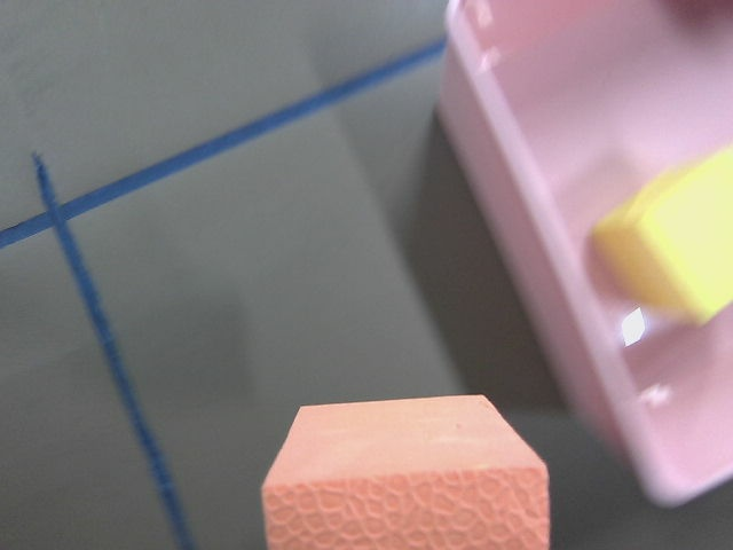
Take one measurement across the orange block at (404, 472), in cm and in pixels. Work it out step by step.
Actual size ≈ 6.0 cm
Edge pixels: (269, 472), (546, 472)
Apparent size = 546 - 269 = 277 px
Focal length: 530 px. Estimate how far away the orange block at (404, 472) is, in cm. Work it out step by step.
Depth = focal length × actual size / apparent size = 530 × 6.0 / 277 = 11.5 cm
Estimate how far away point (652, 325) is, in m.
0.34
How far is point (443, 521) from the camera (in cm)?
11.2
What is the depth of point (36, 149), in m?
0.33
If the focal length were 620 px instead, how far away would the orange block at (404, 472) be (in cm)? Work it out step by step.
Depth = focal length × actual size / apparent size = 620 × 6.0 / 277 = 13.4 cm
